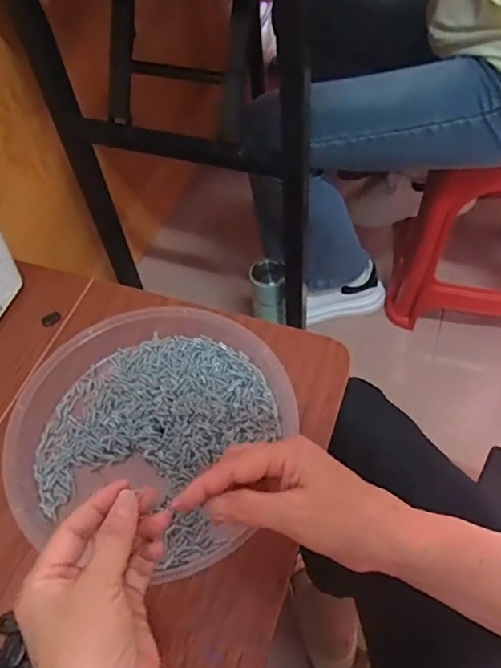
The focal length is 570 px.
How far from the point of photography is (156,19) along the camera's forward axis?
1.021 m

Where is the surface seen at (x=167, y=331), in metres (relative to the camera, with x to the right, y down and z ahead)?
(-0.080, -0.002, 0.544)

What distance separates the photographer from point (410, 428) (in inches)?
22.33

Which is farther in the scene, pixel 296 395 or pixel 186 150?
pixel 186 150

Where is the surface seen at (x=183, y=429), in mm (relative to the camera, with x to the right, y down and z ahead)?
(-56, 80, 478)

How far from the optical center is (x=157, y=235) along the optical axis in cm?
135.7

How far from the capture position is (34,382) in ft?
1.621

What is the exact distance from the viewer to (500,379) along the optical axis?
1124 millimetres

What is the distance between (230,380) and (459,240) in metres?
0.991

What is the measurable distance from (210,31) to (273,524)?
93.3 centimetres

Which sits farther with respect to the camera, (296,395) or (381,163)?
(381,163)

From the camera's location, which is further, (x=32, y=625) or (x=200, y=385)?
(x=200, y=385)

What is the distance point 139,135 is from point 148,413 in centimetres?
47.5

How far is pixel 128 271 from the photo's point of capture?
1.064 meters

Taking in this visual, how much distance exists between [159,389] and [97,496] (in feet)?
0.527

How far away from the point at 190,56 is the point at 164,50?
52 millimetres

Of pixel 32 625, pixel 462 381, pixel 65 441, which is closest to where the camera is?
pixel 32 625

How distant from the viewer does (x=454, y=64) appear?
76.7 cm

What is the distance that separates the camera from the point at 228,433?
1.570 ft

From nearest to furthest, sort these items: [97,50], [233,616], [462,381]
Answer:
1. [233,616]
2. [97,50]
3. [462,381]

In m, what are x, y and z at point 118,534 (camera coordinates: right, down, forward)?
(-0.077, 0.116, 0.332)

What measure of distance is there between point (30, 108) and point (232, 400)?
0.627m

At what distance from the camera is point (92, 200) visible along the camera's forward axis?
0.927 m
